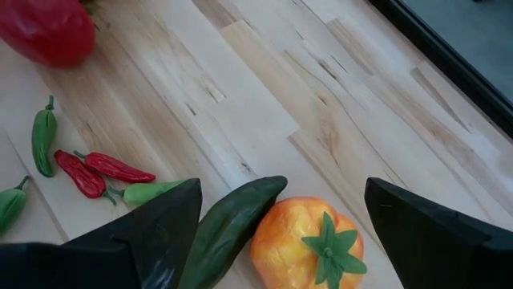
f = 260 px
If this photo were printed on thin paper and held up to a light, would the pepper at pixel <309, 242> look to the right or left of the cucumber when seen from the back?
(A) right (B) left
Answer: B
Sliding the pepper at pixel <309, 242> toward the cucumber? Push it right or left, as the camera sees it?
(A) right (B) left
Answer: B
